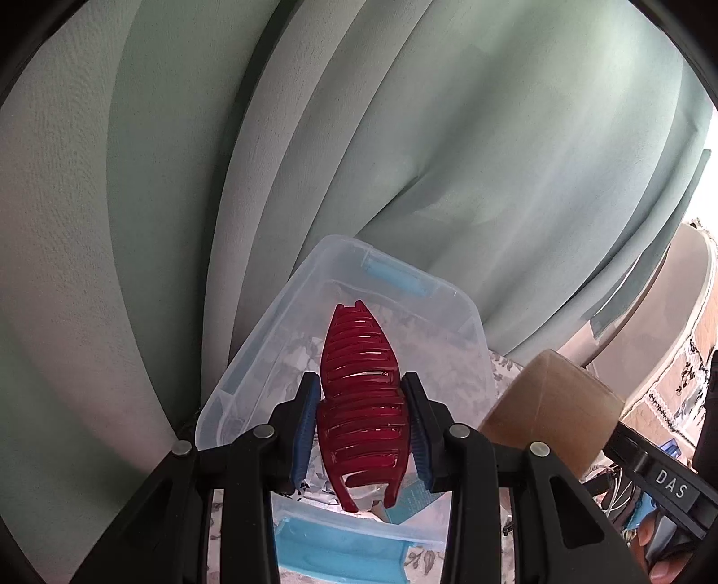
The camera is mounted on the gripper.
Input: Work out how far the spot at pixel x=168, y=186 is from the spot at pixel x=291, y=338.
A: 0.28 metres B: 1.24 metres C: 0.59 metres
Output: A
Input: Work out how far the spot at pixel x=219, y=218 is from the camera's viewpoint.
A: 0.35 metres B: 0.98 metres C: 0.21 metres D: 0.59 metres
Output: C
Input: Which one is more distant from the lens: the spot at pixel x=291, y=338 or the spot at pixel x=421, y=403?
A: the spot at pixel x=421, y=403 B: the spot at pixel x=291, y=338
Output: B
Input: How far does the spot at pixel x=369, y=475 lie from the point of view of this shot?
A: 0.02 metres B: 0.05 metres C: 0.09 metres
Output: C
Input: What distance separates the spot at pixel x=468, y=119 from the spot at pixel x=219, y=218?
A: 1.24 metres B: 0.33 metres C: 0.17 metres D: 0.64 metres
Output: B
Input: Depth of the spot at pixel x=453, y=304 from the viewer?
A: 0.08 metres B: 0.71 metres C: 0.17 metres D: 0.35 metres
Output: D
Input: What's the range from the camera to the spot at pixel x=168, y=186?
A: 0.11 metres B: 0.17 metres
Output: B
